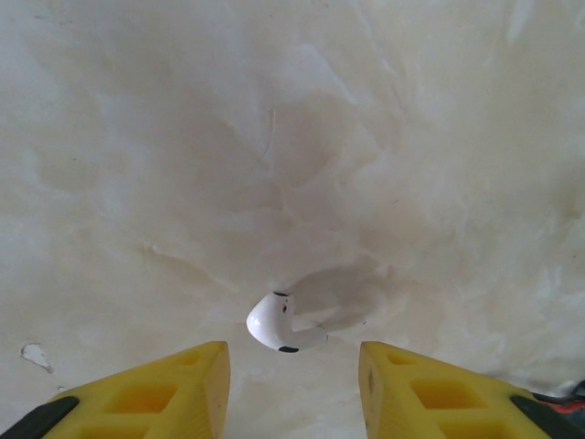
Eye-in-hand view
> Robot, how far forward along the approach axis is the white earbud from your fingertips? Give it in cm.
approximately 1.5 centimetres
> What left-right shift would put the TCP in line with the white earbud? Give it in cm.
left: 0.8 centimetres
